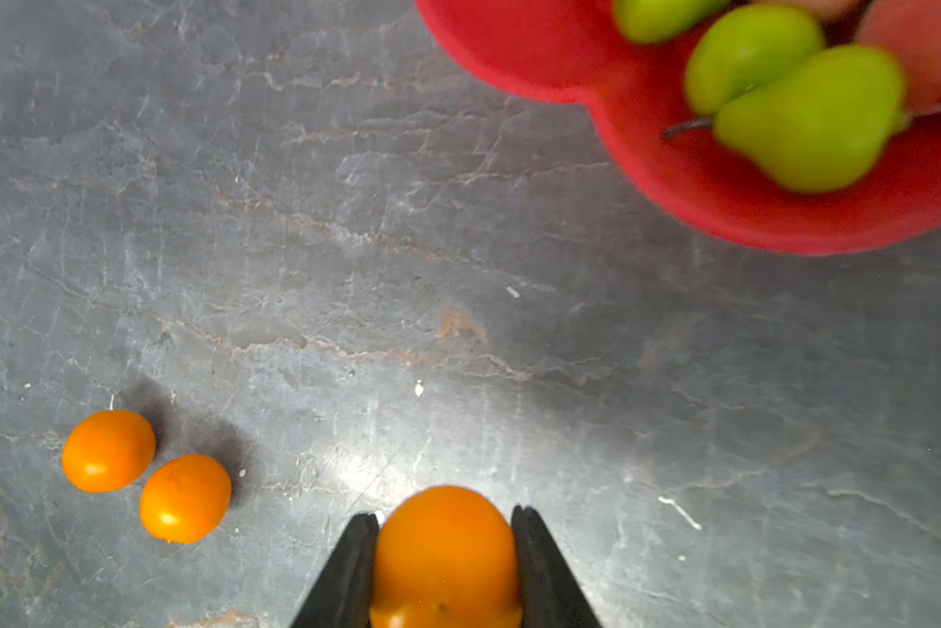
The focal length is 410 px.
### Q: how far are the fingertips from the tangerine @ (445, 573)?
2.0 centimetres

